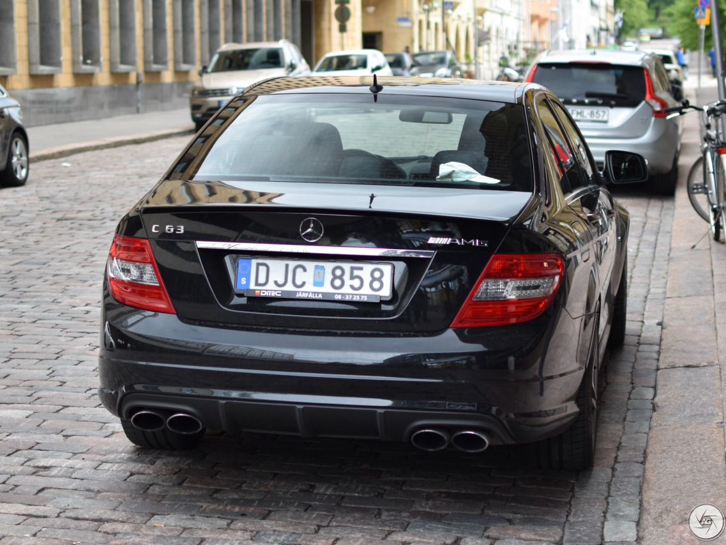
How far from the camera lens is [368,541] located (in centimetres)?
372

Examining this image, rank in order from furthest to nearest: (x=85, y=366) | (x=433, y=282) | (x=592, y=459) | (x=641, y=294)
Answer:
(x=641, y=294) → (x=85, y=366) → (x=592, y=459) → (x=433, y=282)

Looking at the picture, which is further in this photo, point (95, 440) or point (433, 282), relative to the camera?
point (95, 440)

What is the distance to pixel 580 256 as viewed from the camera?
13.4 feet

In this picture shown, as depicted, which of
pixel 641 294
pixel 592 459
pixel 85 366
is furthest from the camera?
pixel 641 294

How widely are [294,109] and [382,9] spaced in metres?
64.8

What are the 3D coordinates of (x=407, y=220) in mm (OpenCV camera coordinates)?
(141, -165, 3675)

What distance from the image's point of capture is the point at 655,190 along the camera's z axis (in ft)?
45.7

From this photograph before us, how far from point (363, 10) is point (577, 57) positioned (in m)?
56.1

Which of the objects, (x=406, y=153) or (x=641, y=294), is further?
(x=641, y=294)

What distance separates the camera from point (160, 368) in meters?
3.86

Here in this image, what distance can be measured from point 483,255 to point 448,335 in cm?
27

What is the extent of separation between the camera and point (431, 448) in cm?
377

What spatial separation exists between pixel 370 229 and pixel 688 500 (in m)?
1.45

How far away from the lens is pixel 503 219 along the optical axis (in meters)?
3.71

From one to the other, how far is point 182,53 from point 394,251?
35308 millimetres

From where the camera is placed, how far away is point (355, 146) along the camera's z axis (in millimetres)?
4539

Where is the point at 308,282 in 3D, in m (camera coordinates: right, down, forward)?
(-0.17, 0.03, 3.73)

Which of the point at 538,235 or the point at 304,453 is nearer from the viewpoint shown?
the point at 538,235

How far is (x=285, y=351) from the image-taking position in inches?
147

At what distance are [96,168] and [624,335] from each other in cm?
1287

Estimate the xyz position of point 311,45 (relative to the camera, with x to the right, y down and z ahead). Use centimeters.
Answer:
(-237, -1042, 5340)

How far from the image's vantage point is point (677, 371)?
5.72 metres
